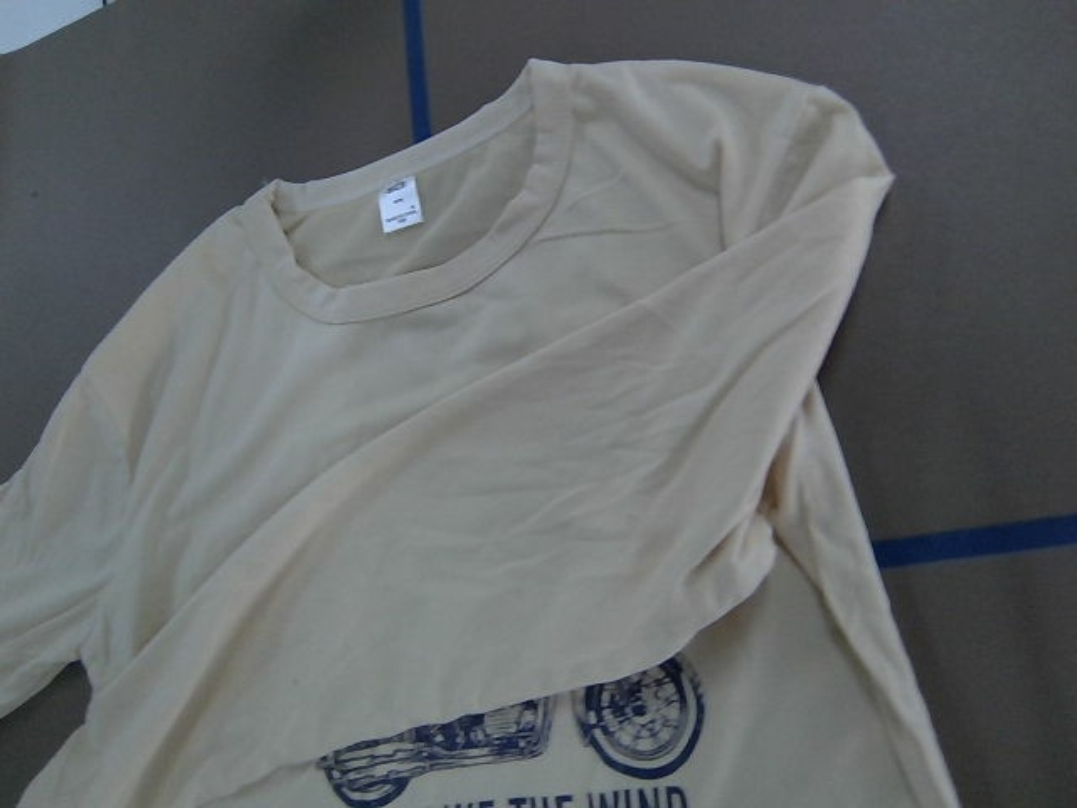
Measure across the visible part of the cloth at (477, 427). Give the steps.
Physical size ≈ 27.7 cm
Opposite edges: (477, 111), (477, 714)
Size in pixels = 714 - 111 = 603 px
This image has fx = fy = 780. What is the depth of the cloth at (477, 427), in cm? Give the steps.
Depth = focal length * physical size / size in pixels = 780 * 27.7 / 603 = 35.8 cm
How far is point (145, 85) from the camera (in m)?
0.474
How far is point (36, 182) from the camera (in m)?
0.496
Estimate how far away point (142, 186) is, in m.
0.459
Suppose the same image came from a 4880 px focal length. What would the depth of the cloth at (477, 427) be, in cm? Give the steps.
Depth = focal length * physical size / size in pixels = 4880 * 27.7 / 603 = 224.2 cm
